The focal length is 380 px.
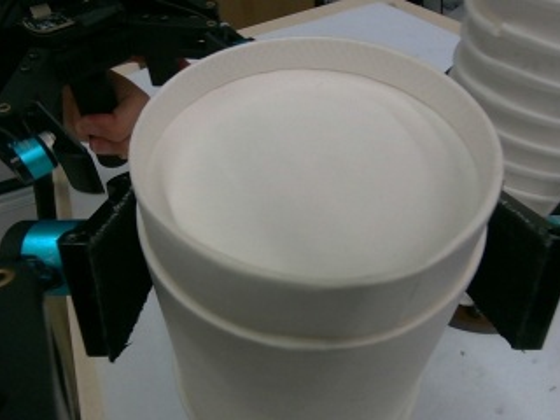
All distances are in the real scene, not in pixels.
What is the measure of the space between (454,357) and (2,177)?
1.43 metres

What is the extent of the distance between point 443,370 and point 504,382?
0.03 m

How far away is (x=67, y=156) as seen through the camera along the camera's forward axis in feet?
0.47

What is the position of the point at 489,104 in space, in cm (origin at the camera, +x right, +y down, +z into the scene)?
(8.0, -4.1, 14.7)

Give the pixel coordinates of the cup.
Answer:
[319,202]

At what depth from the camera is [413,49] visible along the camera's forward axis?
488 mm

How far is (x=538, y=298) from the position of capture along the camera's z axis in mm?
75

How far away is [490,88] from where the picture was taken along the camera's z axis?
145mm

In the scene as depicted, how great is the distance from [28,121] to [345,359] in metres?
0.15

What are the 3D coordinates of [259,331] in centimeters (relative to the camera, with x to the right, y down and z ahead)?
(-0.3, 2.0, 6.2)

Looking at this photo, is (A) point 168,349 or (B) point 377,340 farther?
(A) point 168,349

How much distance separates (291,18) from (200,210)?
0.62 metres

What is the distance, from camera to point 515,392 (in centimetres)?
20.4

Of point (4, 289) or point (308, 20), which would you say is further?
point (308, 20)

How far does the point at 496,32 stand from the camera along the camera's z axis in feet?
0.43

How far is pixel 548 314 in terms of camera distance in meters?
0.08

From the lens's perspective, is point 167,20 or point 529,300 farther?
point 167,20

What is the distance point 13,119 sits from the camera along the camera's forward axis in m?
0.14
